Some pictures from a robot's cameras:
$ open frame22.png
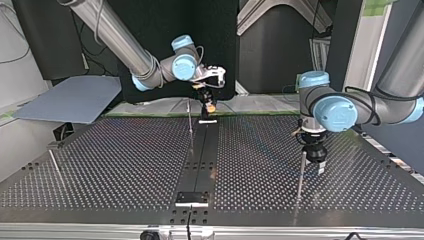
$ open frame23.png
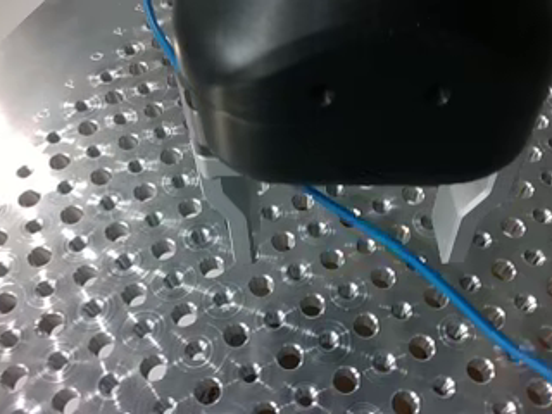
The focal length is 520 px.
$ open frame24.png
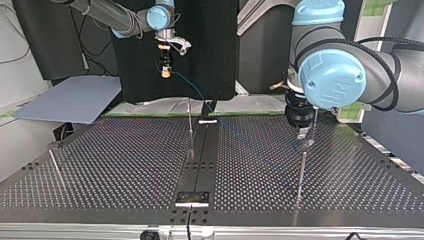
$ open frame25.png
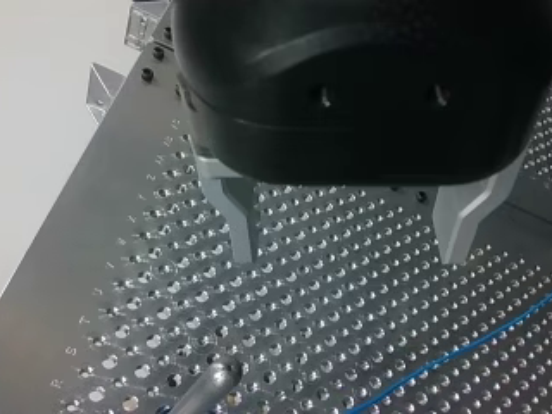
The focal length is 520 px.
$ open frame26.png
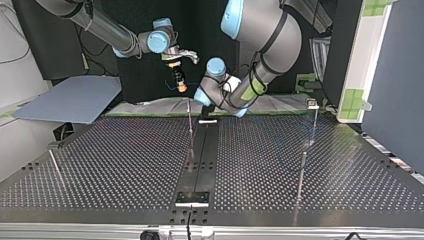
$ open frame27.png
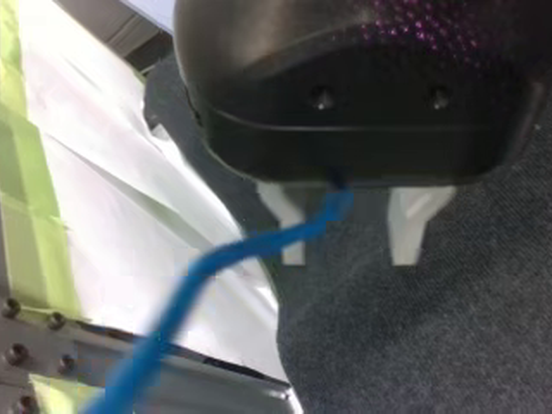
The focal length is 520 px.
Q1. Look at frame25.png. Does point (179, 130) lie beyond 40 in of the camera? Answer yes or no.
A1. No.

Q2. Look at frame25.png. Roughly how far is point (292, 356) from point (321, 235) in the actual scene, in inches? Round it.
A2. 4 in.

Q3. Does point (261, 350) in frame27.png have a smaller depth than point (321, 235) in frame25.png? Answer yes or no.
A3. No.

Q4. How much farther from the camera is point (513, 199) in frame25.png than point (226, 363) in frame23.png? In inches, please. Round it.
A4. 15 in.

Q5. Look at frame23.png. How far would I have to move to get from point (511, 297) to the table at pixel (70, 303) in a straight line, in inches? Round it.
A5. 6 in.

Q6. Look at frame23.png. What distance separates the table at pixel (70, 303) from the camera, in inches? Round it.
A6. 8 in.

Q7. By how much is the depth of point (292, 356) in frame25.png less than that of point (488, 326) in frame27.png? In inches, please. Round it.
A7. 5 in.

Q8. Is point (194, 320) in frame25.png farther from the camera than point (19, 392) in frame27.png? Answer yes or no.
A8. Yes.

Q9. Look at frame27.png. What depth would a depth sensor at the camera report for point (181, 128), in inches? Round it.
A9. 34 in.

